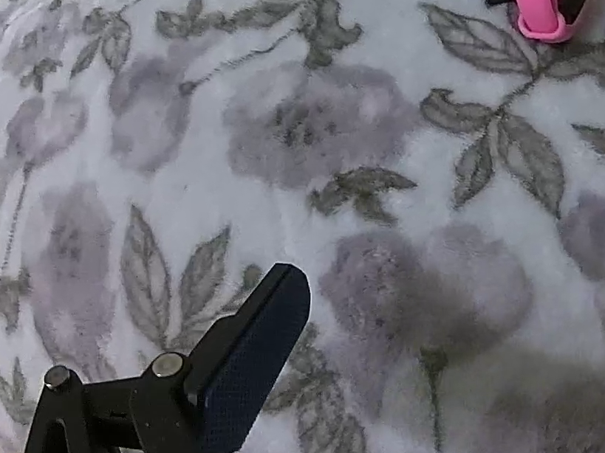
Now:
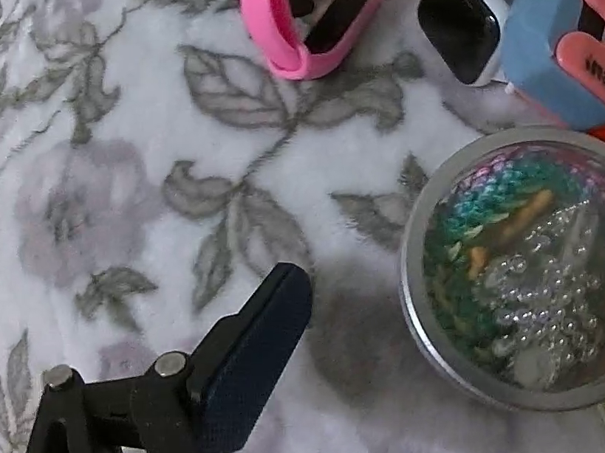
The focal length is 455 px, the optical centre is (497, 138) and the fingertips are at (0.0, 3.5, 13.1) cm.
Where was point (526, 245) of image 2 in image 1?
out of view
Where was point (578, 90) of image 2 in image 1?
out of view
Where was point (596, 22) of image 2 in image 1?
out of view
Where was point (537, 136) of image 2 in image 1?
out of view
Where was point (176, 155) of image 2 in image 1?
[431, 84]
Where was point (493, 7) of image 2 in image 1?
out of view
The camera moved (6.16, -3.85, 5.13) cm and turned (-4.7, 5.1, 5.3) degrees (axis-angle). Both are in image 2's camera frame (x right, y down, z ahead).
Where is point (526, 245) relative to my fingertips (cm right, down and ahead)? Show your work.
In image 1: out of view, so can't triangulate
Depth ≈ 10.3 cm
Right of the camera = (x - centre x) * depth / focal length = (526 - 497) * 10.3 / 455 = 0.7 cm
Down from the camera = (y - centre y) * depth / focal length = (245 - 138) * 10.3 / 455 = 2.4 cm
Offset = (right, down, depth) - fingertips = (0.7, 2.4, 10.3) - (0.0, 3.5, 13.1) = (0.7, -1.1, -2.8) cm
Between the fingers? maybe
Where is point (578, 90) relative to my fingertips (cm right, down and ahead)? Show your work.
In image 1: out of view, so can't triangulate
Depth ≈ 11.1 cm
Right of the camera = (x - centre x) * depth / focal length = (578 - 497) * 11.1 / 455 = 2.0 cm
Down from the camera = (y - centre y) * depth / focal length = (90 - 138) * 11.1 / 455 = -1.2 cm
Offset = (right, down, depth) - fingertips = (2.0, -1.2, 11.1) - (0.0, 3.5, 13.1) = (2.0, -4.7, -2.0) cm
Between the fingers? no
